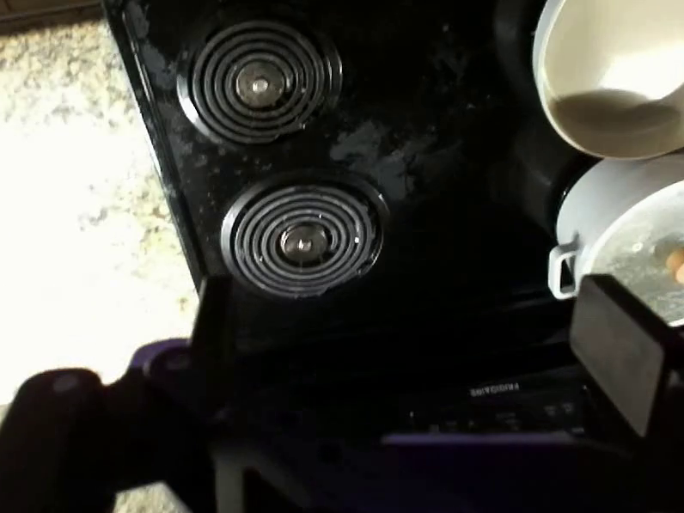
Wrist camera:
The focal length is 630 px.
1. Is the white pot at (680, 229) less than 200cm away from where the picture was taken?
Yes.
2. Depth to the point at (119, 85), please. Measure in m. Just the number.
0.747
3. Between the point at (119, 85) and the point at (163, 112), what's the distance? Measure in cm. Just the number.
7.6
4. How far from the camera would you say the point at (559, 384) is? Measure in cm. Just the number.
91.2
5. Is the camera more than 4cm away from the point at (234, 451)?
Yes.
